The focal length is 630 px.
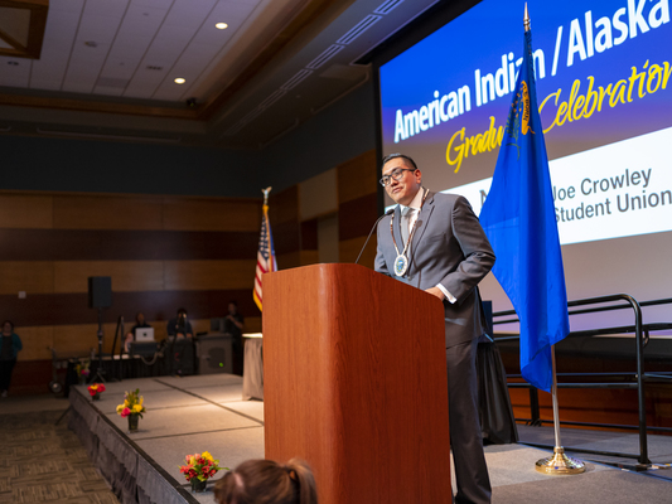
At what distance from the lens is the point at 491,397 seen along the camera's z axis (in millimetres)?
2613

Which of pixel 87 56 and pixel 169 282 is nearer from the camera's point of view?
pixel 87 56

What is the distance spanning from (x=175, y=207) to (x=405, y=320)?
11.0 meters

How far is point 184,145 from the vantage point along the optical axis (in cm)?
1214

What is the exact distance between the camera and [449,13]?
20.6 feet

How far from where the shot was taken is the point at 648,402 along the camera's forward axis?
4.49m

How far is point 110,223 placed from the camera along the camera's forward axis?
11.9 m

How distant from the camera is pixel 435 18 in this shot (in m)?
6.55

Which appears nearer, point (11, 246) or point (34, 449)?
point (34, 449)

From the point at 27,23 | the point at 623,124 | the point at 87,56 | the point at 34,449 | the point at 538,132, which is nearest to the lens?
the point at 538,132

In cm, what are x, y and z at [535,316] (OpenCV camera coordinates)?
(99, 32, 313)

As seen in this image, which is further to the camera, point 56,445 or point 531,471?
point 56,445

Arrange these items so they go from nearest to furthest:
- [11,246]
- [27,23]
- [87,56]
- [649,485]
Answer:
[649,485] < [27,23] < [87,56] < [11,246]

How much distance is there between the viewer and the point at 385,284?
1.92m

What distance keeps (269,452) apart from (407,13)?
5.68m

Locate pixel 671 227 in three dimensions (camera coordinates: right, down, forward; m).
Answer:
(2.12, -0.16, 3.96)

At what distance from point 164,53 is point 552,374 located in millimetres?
7168

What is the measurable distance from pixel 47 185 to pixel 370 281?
1072 cm

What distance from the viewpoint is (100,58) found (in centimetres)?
870

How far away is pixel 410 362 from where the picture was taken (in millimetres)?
1944

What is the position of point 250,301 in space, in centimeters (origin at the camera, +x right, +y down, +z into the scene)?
(-173, 100, 1280)

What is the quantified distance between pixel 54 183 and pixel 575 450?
10189mm

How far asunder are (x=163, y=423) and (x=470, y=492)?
3206 mm
